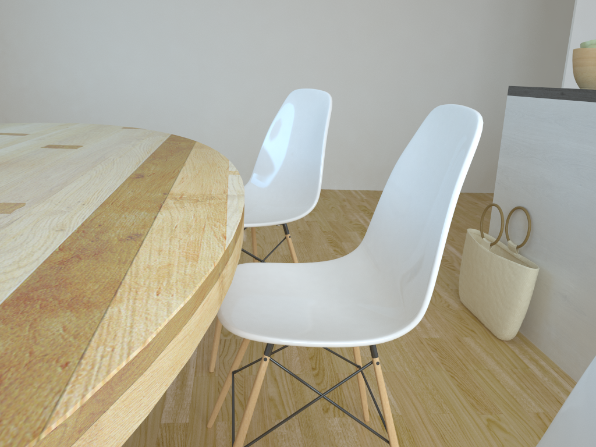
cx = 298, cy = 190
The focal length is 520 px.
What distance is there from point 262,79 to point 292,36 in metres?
0.42

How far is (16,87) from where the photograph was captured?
3997 millimetres

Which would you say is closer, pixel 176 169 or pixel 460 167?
pixel 460 167

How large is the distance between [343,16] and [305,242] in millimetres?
2113

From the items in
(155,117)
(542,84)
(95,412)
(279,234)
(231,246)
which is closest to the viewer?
(95,412)

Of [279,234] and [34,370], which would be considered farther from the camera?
[279,234]

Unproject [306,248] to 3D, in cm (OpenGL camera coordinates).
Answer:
(5, -32, -291)

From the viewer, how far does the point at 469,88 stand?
4.45 meters

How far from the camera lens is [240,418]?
1.44 m

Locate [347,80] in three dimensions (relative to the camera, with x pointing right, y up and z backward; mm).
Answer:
(411, 923, -4305)

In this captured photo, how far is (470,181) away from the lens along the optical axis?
464 cm

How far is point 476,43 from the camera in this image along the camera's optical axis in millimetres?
4372

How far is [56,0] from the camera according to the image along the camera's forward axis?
3.90 meters

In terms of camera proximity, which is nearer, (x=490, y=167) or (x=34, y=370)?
(x=34, y=370)

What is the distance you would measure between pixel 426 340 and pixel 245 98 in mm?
2807

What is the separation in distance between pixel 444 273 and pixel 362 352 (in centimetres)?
97

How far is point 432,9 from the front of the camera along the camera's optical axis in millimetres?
4260

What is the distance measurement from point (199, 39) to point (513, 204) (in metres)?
2.87

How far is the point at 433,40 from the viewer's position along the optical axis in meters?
4.32

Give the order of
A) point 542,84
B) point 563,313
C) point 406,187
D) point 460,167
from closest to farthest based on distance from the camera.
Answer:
point 460,167, point 406,187, point 563,313, point 542,84

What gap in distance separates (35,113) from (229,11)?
5.66ft

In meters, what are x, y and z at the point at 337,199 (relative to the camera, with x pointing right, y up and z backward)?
(0.32, -0.07, -4.14)

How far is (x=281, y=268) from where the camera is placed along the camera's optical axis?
130 centimetres
